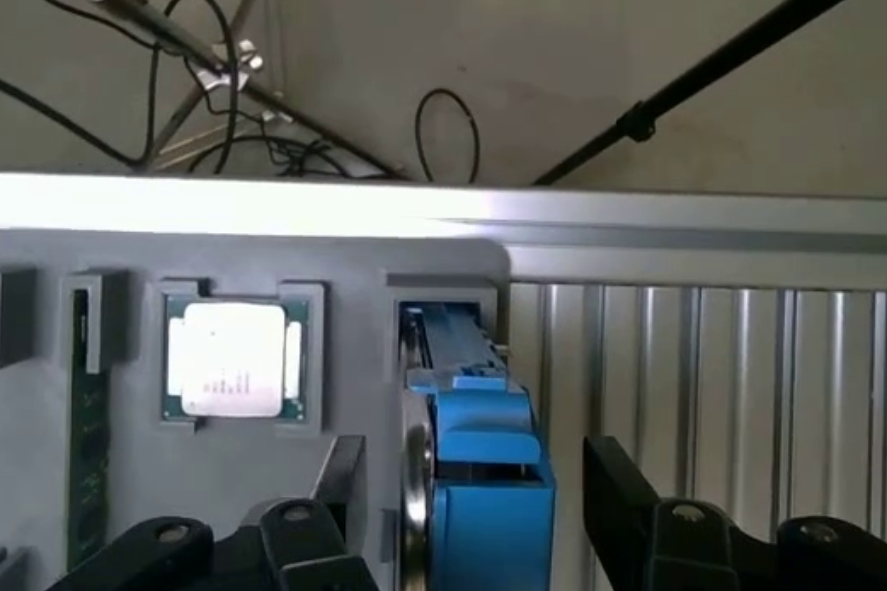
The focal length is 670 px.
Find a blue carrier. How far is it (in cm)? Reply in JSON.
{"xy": [484, 489], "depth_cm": 11.1}
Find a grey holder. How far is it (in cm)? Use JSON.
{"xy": [36, 428], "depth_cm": 25.9}
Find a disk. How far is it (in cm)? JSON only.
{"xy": [416, 496], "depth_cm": 12.2}
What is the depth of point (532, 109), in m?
1.11
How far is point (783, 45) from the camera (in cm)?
112.6
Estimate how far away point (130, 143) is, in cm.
108.3
